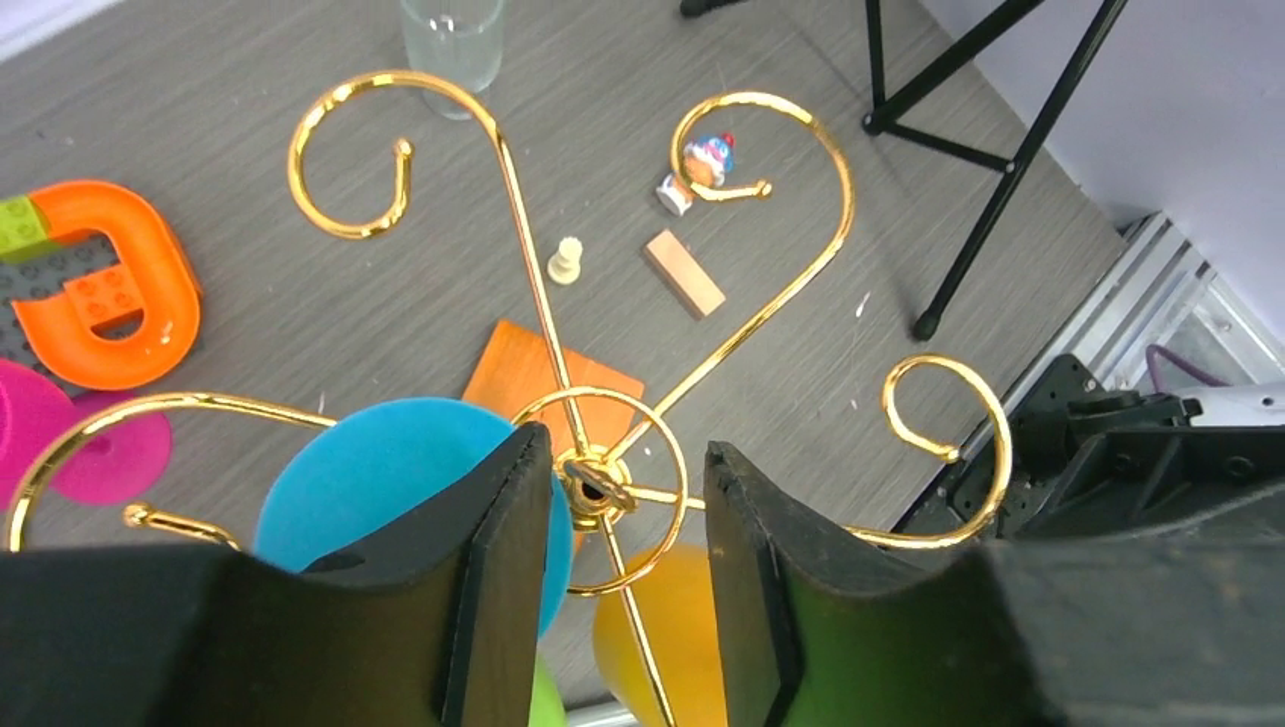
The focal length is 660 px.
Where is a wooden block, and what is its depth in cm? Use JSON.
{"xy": [672, 258], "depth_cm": 53.1}
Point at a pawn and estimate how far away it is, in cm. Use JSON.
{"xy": [564, 264], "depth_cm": 49.0}
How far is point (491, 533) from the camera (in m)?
0.084
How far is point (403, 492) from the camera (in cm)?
16.4
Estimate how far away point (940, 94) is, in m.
0.642
